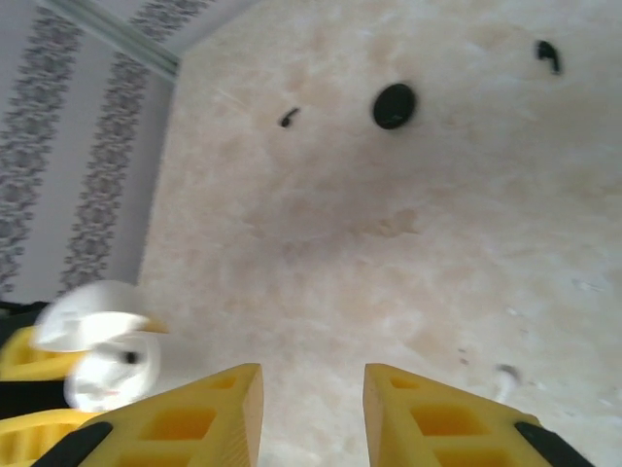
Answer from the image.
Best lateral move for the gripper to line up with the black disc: right.
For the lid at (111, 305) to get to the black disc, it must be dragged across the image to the right.
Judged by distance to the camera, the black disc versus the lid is farther.
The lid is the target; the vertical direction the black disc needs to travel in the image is down.
